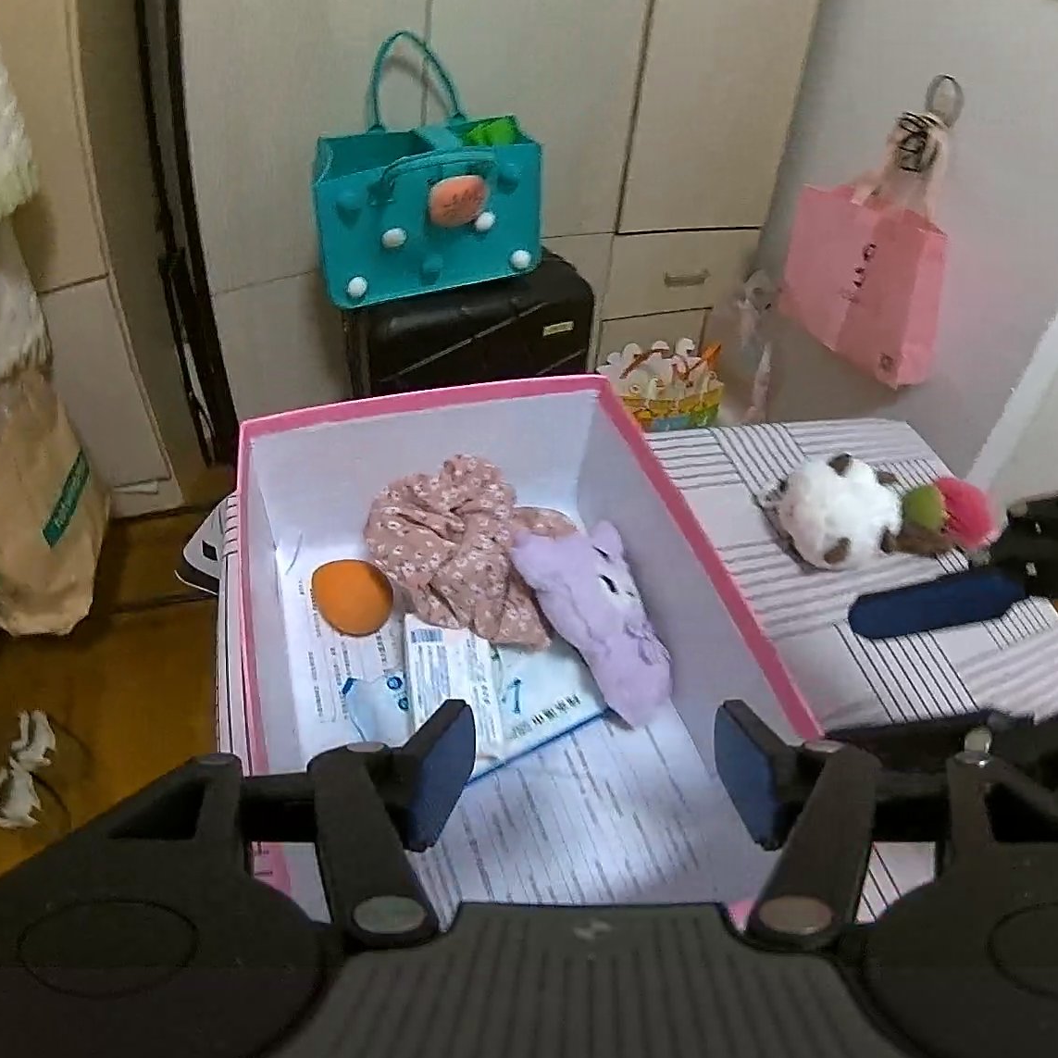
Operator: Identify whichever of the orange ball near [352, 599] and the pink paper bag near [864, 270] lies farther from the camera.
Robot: pink paper bag
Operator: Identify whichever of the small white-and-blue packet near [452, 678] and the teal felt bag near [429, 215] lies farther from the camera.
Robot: teal felt bag
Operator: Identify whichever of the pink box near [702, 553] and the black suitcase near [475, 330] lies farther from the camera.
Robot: black suitcase
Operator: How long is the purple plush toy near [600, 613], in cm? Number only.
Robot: 10.2
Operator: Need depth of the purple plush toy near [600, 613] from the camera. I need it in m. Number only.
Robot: 0.331
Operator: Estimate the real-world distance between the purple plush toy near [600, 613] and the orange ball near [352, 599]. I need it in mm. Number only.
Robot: 128
